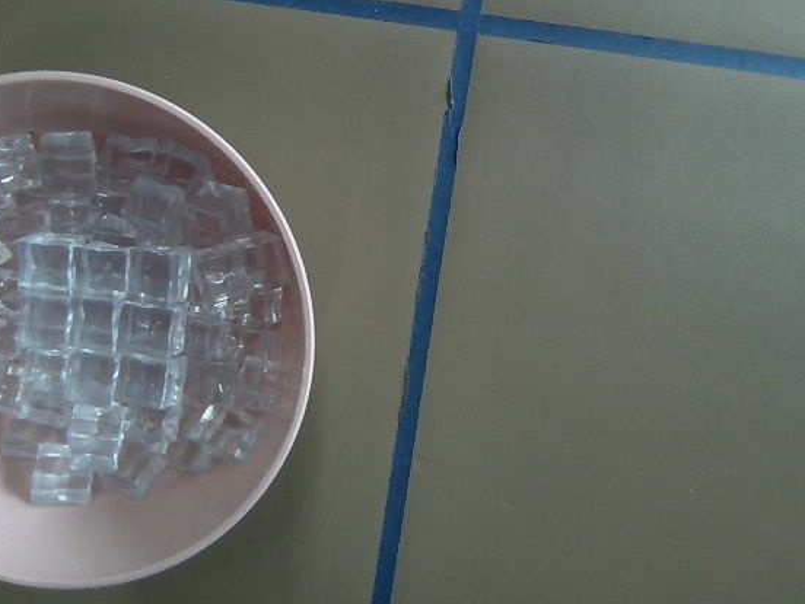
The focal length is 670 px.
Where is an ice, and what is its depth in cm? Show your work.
Pixel: (60, 482)
Opposite edges: (59, 503), (64, 444)
Apparent span = sqrt((64 - 59)^2 + (503 - 444)^2) = 59 px
True span ≈ 2.7 cm
Distance from the camera = focal length * true span / apparent span = 670 * 2.7 / 59 = 30.7 cm
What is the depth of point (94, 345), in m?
0.300
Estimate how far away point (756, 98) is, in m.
0.339
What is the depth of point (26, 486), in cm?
30.8
